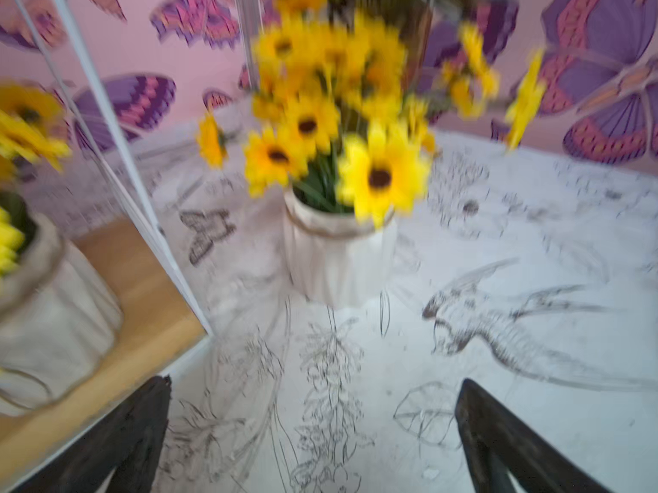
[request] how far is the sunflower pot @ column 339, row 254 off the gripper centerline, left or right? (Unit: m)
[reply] right: 0.017m
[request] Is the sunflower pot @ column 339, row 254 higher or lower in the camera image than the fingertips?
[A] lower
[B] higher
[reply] B
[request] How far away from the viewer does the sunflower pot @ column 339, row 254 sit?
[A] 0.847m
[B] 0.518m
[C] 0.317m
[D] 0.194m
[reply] D
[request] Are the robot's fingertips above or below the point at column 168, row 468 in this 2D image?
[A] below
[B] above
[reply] B
